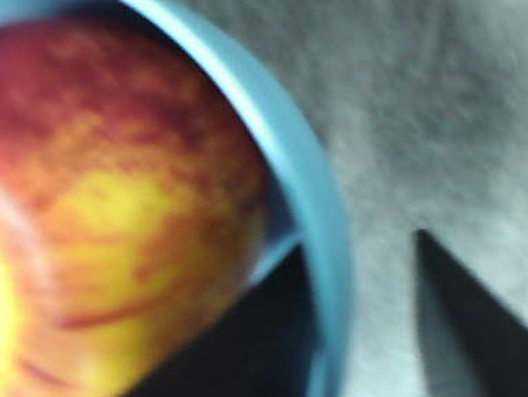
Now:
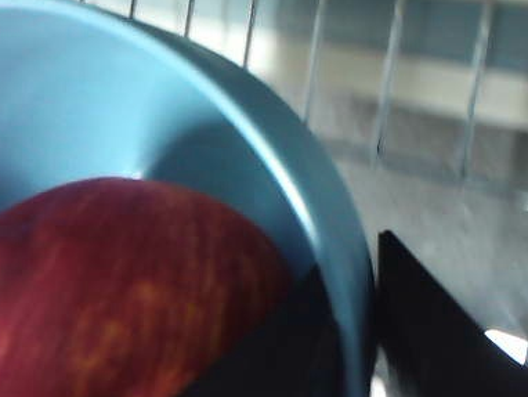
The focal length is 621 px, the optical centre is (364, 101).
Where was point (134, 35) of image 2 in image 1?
moved
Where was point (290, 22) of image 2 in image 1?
out of view
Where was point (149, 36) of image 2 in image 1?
moved
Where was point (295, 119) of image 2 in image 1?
moved
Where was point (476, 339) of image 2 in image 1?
on the gripper
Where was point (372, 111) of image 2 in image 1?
out of view
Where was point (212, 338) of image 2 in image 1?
on the gripper
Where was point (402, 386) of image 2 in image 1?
on the gripper
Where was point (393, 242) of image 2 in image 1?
on the gripper
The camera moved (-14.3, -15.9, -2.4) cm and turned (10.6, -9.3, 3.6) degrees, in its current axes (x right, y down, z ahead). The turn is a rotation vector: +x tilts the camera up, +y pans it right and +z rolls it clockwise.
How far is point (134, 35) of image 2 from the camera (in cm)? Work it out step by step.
In image 1: it moved, so can't triangulate
Estimated depth ≈ 8.7 cm
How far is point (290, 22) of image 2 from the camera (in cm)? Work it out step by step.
In image 1: out of view, so can't triangulate
Estimated depth ≈ 25.8 cm
